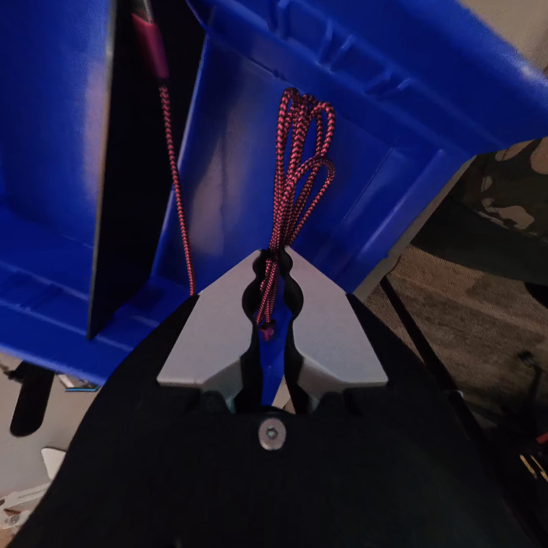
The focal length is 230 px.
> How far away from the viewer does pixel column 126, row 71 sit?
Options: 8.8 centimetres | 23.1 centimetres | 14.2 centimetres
8.8 centimetres
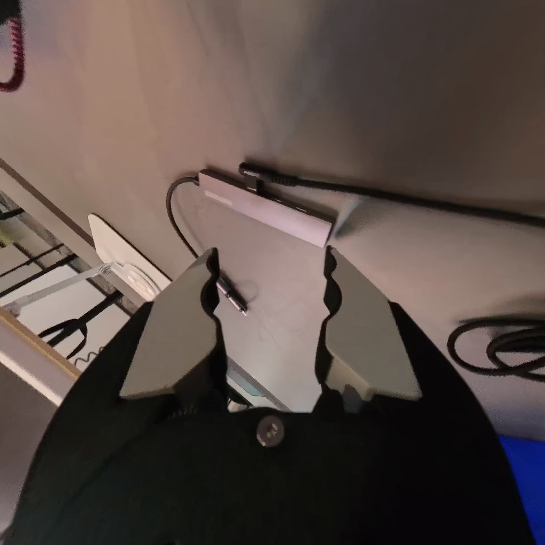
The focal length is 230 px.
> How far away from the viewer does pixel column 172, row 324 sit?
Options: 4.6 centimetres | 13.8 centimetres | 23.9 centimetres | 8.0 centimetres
8.0 centimetres
